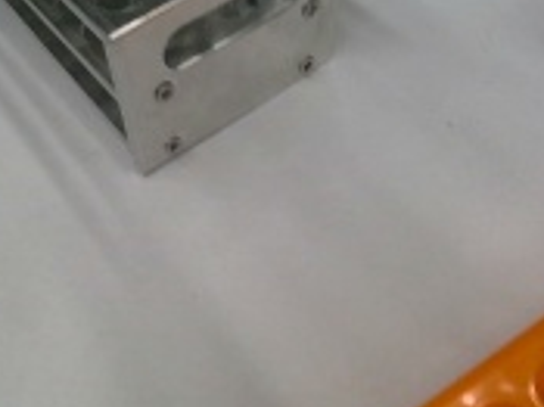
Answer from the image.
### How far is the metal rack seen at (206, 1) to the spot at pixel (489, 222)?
13.0 cm.

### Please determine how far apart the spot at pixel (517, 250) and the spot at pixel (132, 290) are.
13.9 cm.

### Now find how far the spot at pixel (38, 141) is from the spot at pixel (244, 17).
10.5 cm.

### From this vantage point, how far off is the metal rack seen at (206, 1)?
23.2 cm.

